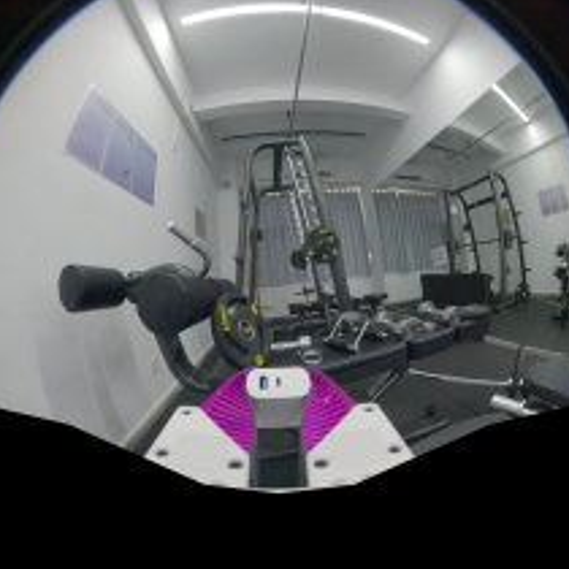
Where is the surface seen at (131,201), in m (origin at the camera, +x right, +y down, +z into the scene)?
(-0.951, -0.509, 1.182)

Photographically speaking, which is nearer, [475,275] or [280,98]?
[475,275]

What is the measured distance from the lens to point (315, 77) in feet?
6.455

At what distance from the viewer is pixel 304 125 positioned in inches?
119.36

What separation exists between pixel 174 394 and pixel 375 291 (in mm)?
4082

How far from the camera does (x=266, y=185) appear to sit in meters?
3.890

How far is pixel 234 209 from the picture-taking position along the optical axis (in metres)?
3.850

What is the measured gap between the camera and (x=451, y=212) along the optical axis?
3.777m

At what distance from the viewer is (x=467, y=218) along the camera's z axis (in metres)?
3.770

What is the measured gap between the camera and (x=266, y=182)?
3970 millimetres

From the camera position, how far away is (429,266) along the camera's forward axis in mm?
4632

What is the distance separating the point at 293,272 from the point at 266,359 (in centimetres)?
377.8

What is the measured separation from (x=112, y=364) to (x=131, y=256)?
0.657 metres

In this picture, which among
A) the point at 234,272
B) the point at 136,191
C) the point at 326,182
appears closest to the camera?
the point at 136,191

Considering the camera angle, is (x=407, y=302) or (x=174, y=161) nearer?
(x=174, y=161)

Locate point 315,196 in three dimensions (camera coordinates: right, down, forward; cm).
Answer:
(30.0, -83.7, 214.1)

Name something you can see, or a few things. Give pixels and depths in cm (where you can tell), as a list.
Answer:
- dark power rack (497, 247)
- cable rack (296, 207)
- small white charger (275, 386)
- bench (377, 359): 68.4 cm

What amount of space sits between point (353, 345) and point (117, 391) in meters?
1.149
